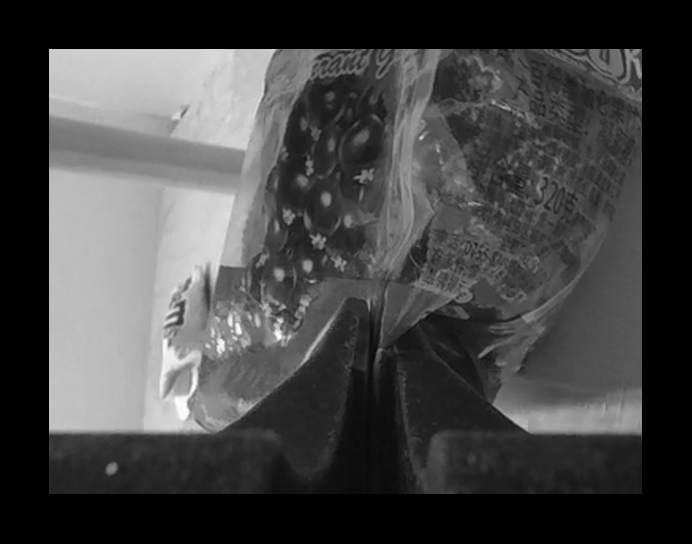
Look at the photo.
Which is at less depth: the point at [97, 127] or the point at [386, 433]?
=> The point at [386, 433].
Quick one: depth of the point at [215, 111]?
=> 0.661m.
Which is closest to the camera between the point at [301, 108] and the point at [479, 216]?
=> The point at [479, 216].
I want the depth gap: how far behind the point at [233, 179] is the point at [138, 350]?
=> 0.414m.
